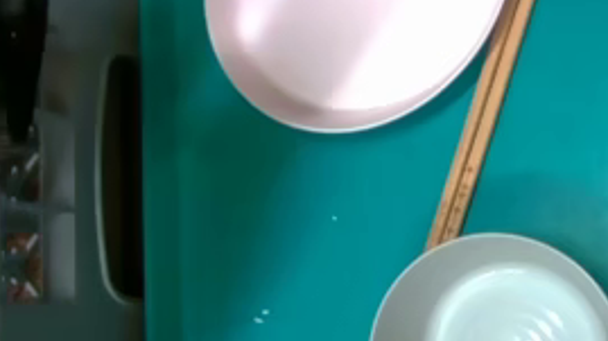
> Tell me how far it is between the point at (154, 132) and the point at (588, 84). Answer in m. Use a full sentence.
The real-world distance between the point at (154, 132) and the point at (588, 84) is approximately 0.26 m.
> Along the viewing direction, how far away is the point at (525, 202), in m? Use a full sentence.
The estimated depth of the point at (525, 202) from the camera is 0.36 m.
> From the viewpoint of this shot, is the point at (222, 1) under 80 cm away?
yes
